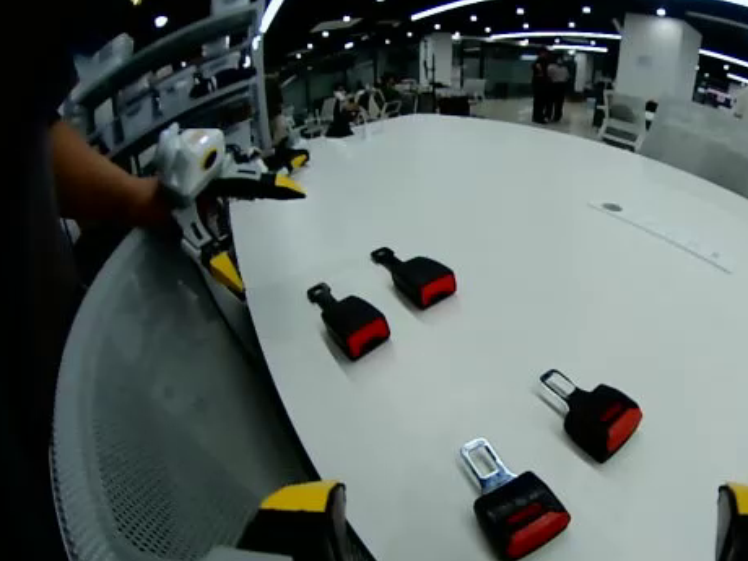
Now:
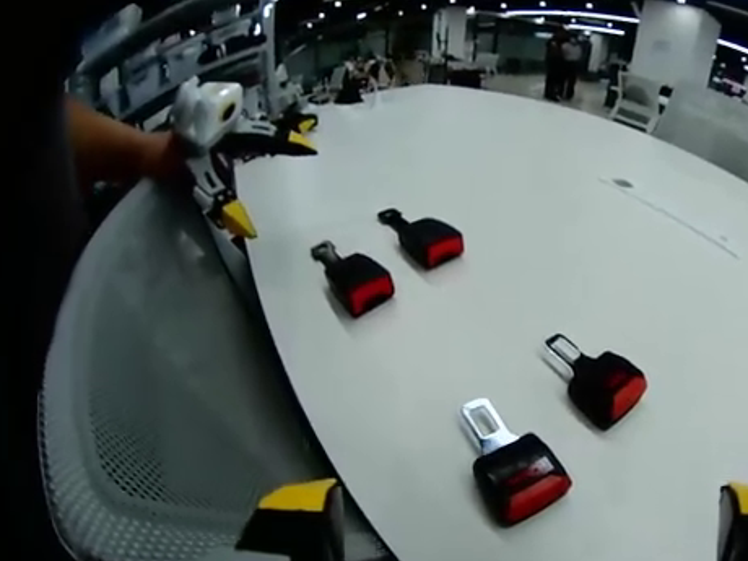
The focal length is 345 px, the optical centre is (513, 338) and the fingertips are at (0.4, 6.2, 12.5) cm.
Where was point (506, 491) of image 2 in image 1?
[507, 529]
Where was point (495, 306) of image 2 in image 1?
[492, 340]
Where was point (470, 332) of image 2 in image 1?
[469, 368]
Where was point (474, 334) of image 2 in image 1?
[472, 369]
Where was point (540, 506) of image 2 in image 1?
[541, 542]
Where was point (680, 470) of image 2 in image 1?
[678, 496]
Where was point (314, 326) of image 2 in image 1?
[314, 370]
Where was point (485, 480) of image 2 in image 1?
[486, 519]
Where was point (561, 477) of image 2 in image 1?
[560, 513]
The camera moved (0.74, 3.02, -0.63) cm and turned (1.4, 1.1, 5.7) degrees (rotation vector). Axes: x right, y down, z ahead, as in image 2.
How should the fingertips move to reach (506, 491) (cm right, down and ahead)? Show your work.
Same point in image 1: (507, 529)
Lens distortion: too large to triangulate
Depth by eye ≈ 18.7 cm
Right of the camera ≈ -0.4 cm
Down from the camera ≈ 8.9 cm
Offset = (right, down, depth) - fingertips = (-0.4, 8.9, 18.7) - (0.4, 6.2, 12.5) = (-0.8, 2.7, 6.2) cm
Between the fingers? no
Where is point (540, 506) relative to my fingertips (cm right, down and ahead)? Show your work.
Same point in image 1: (541, 542)
Lens distortion: too large to triangulate
Depth by eye ≈ 19.4 cm
Right of the camera ≈ 1.7 cm
Down from the camera ≈ 10.4 cm
Offset = (right, down, depth) - fingertips = (1.7, 10.4, 19.4) - (0.4, 6.2, 12.5) = (1.3, 4.2, 6.9) cm
Between the fingers? no
